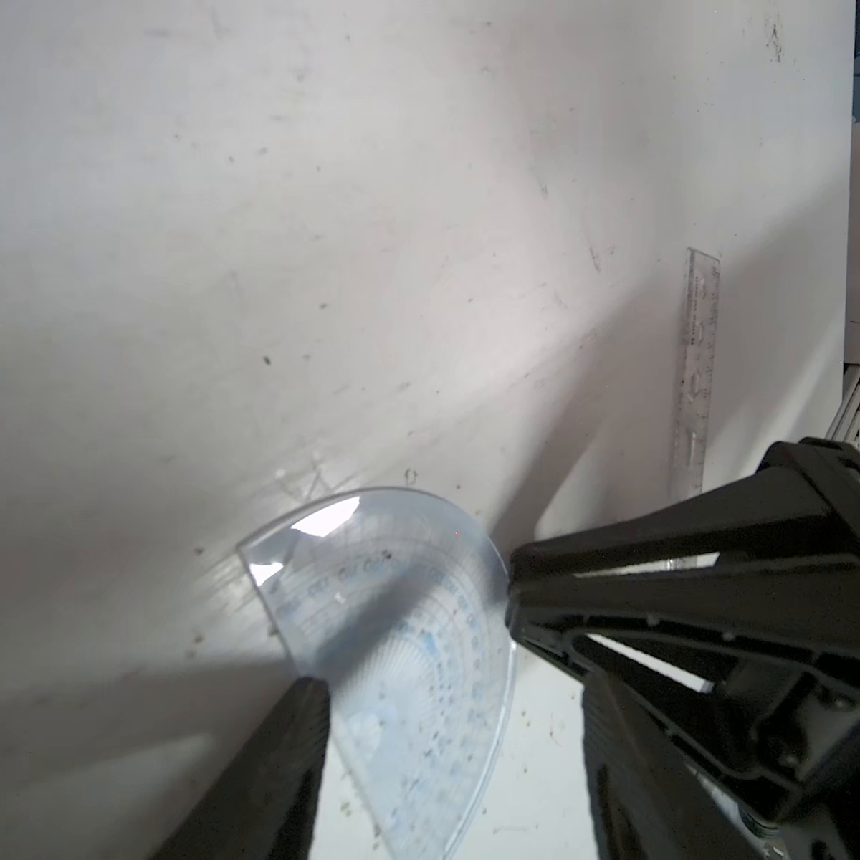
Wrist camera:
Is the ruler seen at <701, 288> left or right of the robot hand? right
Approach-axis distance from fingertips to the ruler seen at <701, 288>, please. about 14.7cm
